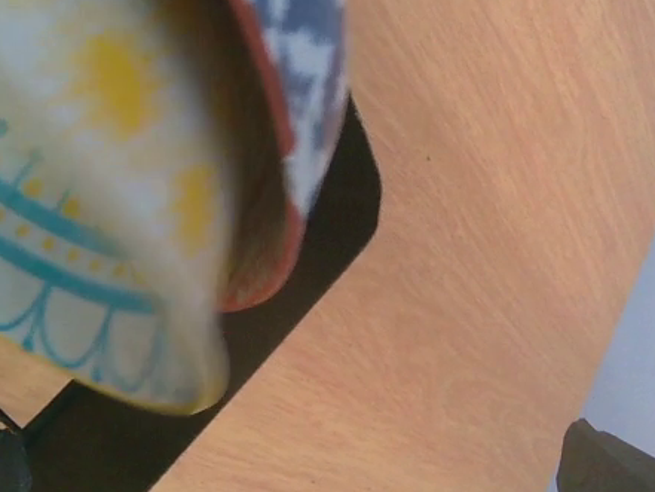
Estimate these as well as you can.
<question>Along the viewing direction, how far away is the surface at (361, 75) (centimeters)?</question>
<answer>Approximately 24.3 centimeters.</answer>
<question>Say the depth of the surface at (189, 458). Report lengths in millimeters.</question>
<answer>Approximately 218 millimeters.</answer>
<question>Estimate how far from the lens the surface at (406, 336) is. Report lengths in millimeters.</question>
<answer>Approximately 301 millimeters.</answer>
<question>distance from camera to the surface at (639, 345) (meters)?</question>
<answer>Approximately 0.547 meters.</answer>
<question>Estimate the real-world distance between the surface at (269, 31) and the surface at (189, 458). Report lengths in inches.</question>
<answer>Approximately 7.6 inches.</answer>
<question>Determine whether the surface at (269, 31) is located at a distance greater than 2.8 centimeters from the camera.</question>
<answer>Yes.</answer>
